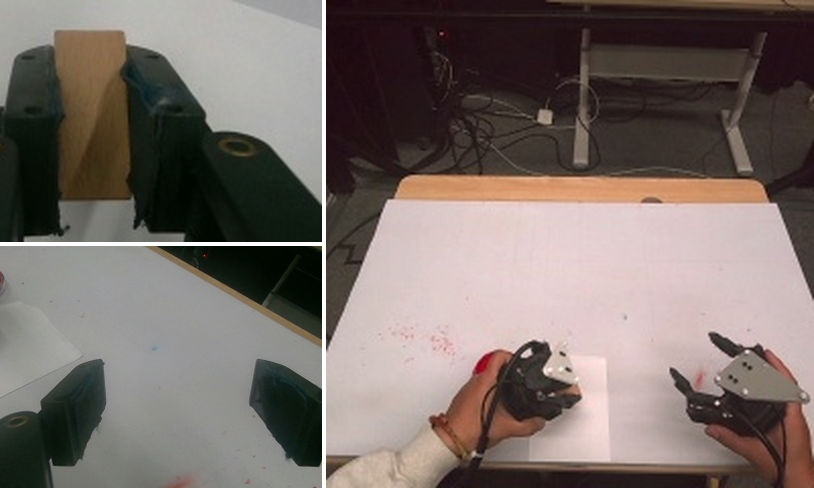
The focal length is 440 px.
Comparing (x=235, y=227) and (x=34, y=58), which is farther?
(x=34, y=58)

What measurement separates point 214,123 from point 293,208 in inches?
2.64

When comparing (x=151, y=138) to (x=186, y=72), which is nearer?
(x=151, y=138)

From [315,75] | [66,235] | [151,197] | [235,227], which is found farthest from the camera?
[315,75]

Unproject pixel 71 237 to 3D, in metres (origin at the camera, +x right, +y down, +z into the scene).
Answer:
(-0.025, 0.032, 0.119)

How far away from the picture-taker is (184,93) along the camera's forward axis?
9.0cm

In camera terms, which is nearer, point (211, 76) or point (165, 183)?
point (165, 183)

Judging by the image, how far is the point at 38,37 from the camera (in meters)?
0.129

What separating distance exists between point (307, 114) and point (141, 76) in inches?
2.62

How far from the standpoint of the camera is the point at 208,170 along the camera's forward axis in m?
0.077

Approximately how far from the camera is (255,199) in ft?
0.228

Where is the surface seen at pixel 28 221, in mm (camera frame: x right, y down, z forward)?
(-25, 20, 81)

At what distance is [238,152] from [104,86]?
0.034 meters

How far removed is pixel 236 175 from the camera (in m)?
0.075

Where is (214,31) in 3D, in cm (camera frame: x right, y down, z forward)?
(1.6, -2.8, 14.1)

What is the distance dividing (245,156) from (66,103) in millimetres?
40

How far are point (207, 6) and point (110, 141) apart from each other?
0.209ft

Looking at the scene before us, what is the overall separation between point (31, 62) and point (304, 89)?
86mm

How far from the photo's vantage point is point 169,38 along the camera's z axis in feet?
0.449

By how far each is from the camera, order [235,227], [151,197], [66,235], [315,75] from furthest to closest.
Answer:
1. [315,75]
2. [66,235]
3. [151,197]
4. [235,227]

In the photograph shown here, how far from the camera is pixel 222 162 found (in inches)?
3.06

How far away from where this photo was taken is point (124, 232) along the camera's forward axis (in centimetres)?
12.3

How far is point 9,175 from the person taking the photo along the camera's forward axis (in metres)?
0.067
